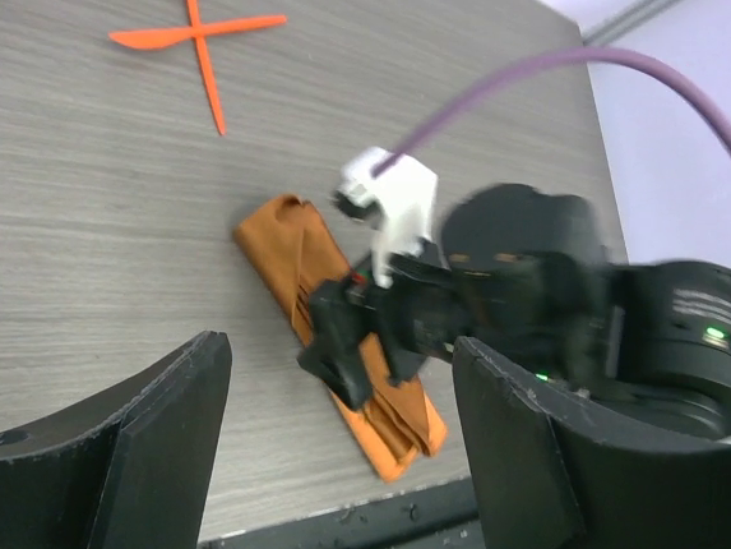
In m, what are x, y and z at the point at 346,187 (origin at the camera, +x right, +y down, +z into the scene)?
(-0.011, -0.051, 0.296)

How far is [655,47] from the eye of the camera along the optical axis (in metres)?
0.860

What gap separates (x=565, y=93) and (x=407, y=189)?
0.648m

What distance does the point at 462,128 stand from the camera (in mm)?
635

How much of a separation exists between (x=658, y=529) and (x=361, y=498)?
1.345 ft

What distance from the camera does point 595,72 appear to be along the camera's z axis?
945mm

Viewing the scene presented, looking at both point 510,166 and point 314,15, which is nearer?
point 314,15

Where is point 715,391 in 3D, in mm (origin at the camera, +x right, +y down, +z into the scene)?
(151, 50, 217)

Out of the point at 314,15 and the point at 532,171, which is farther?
the point at 532,171

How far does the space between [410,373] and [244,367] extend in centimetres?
13.7

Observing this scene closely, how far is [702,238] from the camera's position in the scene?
30.74 inches

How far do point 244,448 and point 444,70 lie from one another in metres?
0.510

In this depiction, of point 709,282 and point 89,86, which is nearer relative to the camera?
point 709,282

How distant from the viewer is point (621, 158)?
88.8 centimetres

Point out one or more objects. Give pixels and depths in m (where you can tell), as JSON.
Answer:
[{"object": "green light", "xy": [711, 333], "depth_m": 0.226}, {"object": "purple cable", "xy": [605, 56]}]

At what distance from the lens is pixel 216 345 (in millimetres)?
134

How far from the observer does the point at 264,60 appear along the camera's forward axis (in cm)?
48.0

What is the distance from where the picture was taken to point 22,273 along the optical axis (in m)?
0.323
